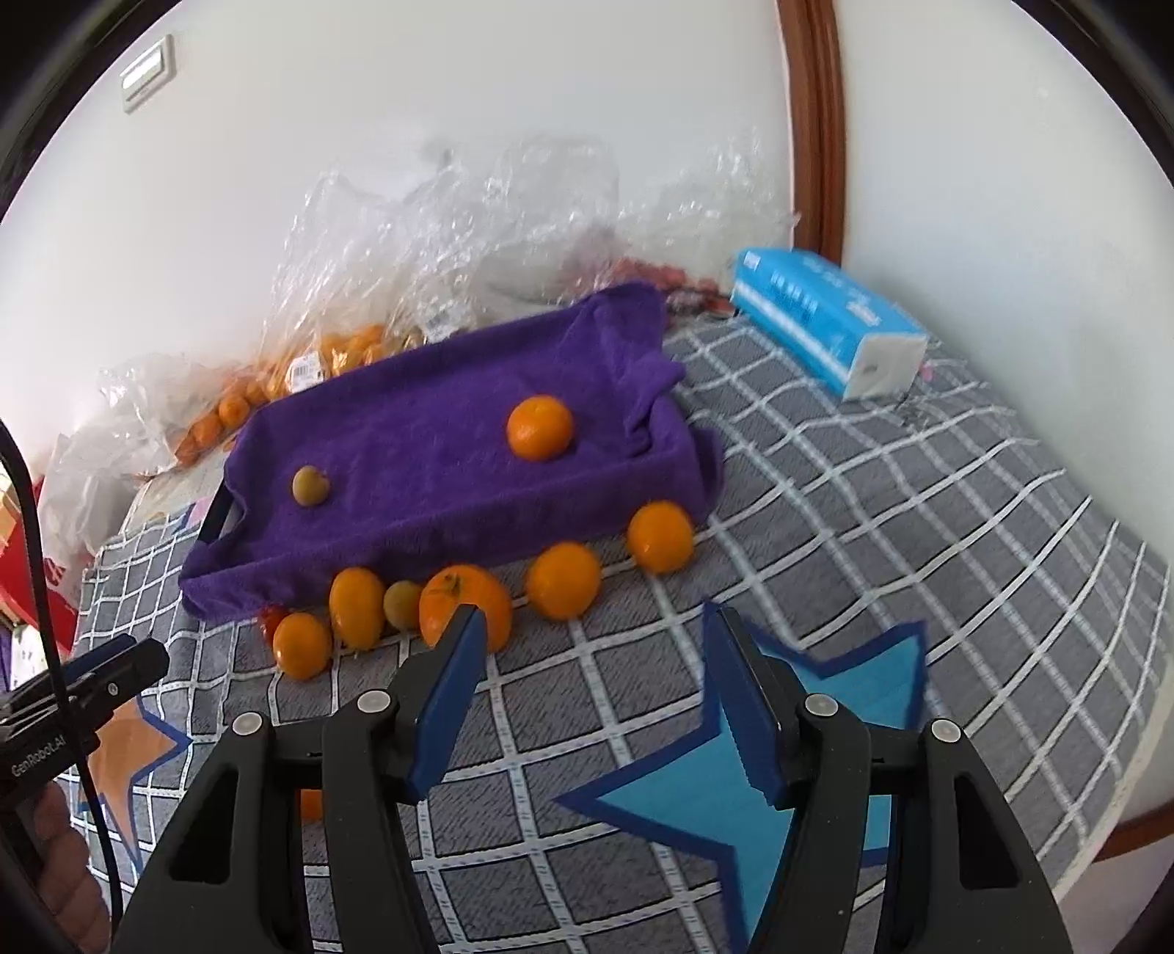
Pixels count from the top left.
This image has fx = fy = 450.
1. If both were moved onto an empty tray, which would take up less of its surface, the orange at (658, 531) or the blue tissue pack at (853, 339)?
the orange
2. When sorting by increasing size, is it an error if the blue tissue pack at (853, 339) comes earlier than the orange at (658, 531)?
yes
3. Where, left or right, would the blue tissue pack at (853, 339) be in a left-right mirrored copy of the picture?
left
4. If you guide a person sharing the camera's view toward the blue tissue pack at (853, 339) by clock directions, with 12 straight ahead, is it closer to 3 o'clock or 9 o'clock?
3 o'clock
